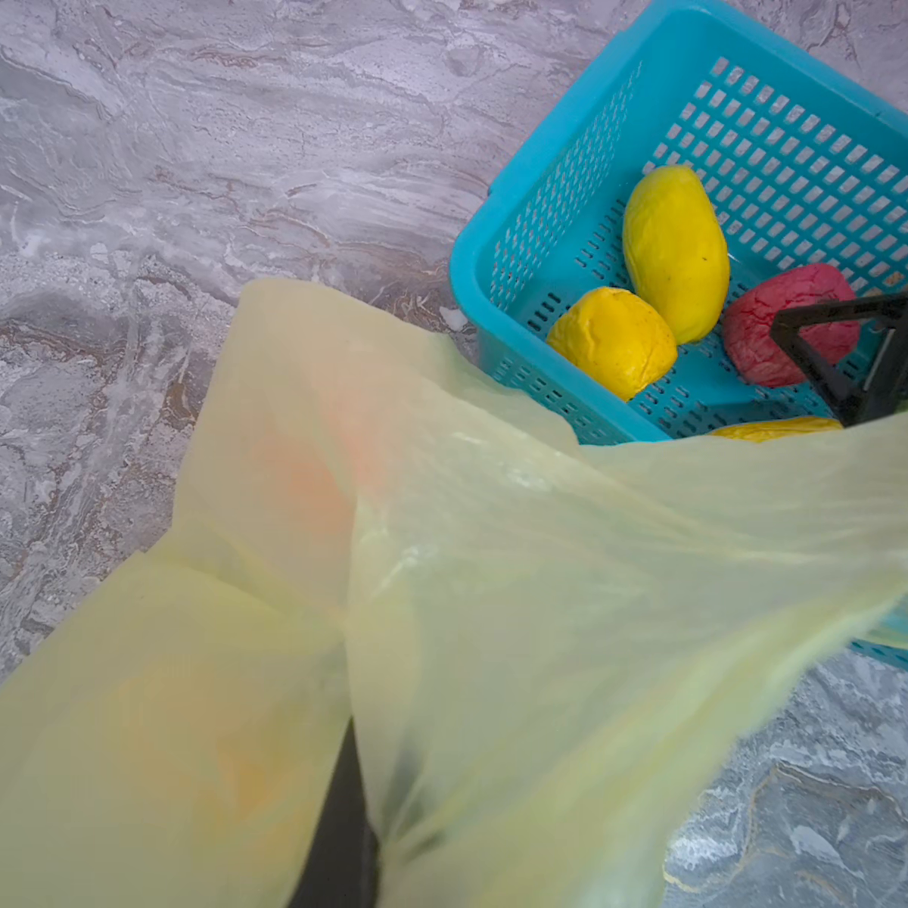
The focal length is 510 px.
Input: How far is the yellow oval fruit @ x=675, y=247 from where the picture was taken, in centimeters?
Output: 32.4 cm
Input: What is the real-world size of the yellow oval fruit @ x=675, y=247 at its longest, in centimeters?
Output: 11.0 cm
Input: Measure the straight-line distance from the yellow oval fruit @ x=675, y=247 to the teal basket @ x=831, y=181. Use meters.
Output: 0.106 m
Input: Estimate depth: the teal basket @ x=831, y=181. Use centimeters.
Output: 32.2 cm
